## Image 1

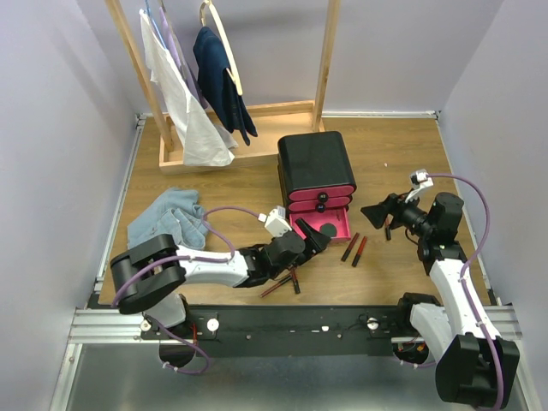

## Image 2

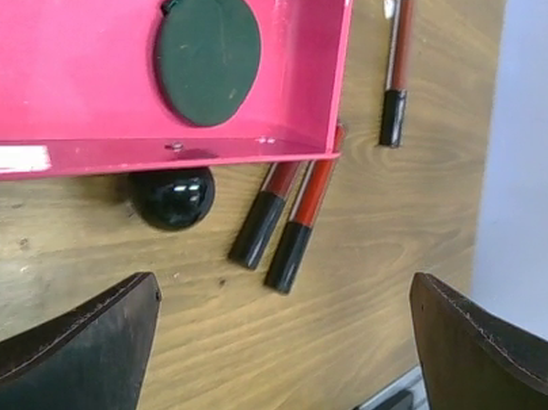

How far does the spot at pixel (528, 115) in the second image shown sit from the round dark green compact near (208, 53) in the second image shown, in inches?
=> 18.9 inches
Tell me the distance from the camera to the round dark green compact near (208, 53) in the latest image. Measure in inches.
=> 8.1 inches
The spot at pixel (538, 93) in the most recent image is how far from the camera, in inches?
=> 22.3 inches
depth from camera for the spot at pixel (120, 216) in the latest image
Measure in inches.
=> 8.1 inches
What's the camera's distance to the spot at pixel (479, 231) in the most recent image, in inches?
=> 24.1 inches
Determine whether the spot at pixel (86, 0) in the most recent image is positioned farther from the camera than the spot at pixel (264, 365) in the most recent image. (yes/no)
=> no
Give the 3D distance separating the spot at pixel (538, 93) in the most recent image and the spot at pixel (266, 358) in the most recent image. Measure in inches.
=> 17.7 inches
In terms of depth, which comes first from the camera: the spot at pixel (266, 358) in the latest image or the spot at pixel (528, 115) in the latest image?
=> the spot at pixel (266, 358) in the latest image
